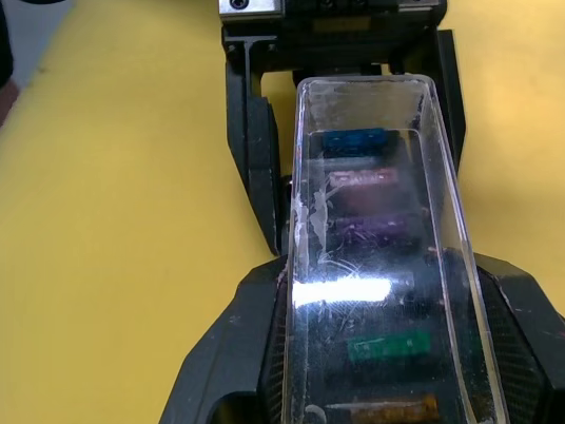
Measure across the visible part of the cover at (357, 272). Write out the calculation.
Physical span ≈ 4.0 cm
Edge pixels: (289, 274), (476, 270)
Span in pixels = √((476 − 289)² + (274 − 270)²) = 187 px
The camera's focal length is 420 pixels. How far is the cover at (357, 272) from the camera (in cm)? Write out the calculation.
Depth = focal length × physical span / span in pixels = 420 × 4.0 / 187 = 9.0 cm
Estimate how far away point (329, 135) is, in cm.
11.7
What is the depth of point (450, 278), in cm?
9.1
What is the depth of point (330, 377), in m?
0.08
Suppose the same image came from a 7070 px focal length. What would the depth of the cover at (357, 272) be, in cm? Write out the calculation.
Depth = focal length × physical span / span in pixels = 7070 × 4.0 / 187 = 151.2 cm
